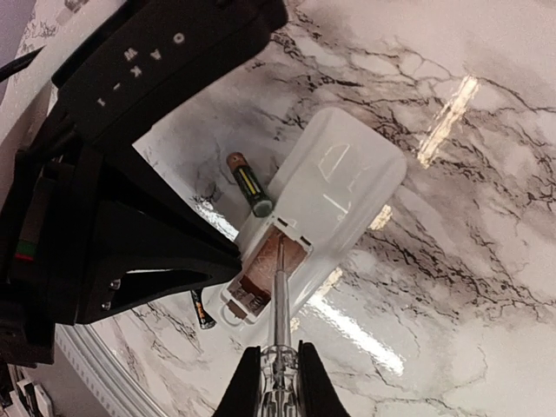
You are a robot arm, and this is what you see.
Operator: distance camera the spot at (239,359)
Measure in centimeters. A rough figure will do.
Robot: 18cm
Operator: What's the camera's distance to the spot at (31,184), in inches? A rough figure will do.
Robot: 3in
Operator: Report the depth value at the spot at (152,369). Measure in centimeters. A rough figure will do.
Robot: 22cm
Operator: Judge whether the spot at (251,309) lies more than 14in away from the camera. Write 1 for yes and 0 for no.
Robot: 0
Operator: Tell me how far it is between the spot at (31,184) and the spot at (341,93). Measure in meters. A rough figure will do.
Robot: 0.13m
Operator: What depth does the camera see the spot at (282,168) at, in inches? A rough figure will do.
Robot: 5in
